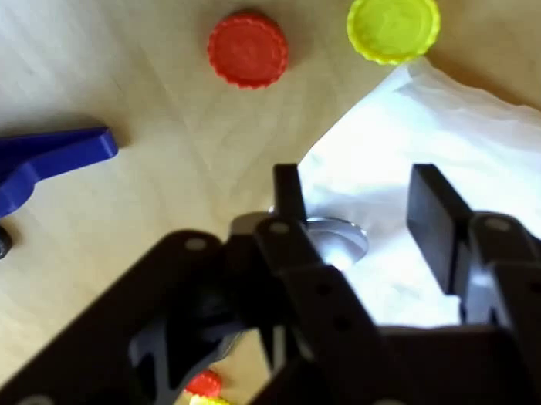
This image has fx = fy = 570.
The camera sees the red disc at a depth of 222 mm.
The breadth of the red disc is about 32 mm.
